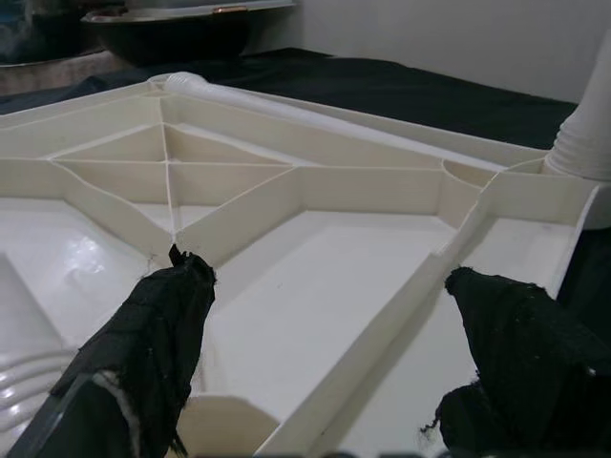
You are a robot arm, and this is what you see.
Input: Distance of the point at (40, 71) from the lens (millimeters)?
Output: 844 millimeters
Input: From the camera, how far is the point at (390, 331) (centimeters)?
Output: 17.2 centimeters
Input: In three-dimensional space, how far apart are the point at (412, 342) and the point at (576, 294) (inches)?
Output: 4.1 inches
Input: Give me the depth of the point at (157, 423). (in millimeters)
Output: 70 millimeters
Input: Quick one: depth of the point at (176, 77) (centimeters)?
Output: 48.2 centimeters
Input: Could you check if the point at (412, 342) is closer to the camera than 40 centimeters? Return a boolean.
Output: True
